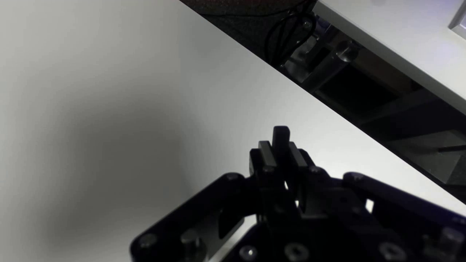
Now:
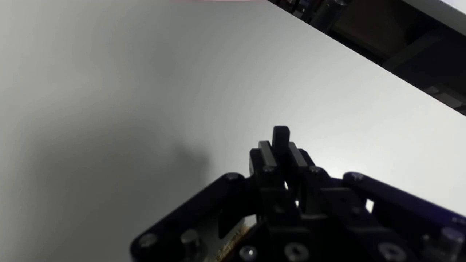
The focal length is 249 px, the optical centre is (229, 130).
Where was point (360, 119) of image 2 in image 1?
hidden
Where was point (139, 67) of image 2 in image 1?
[154, 124]
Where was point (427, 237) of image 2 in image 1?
on the gripper
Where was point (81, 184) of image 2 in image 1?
[101, 222]
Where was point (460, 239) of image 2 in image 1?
on the gripper
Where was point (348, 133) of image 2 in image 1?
hidden
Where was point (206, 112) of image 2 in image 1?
[208, 168]
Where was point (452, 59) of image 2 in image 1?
[450, 117]
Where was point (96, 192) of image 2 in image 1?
[113, 230]
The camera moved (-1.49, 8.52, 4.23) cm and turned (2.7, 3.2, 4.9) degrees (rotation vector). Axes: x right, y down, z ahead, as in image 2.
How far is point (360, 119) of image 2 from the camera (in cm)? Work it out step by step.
In image 1: hidden, so can't triangulate
Depth by eye ≈ 28.5 cm
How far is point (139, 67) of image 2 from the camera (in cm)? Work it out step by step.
In image 1: (154, 124)
Lens distortion: small
Corrected for the turn = (154, 124) rotated by (-2.7, -3.2, -4.9) degrees = (139, 143)
Parallax in y = 143 − 67 = 76 px
Pixels from centre = 143 − 130 = 13 px
Depth = (focal length × move down − pixels from centre × move ahead) / parallax = (249 × 8.52 − 13 × 4.23) / 76 = (2121.48 − 54.99) / 76 = 2066.49 / 76 = 27.2 cm
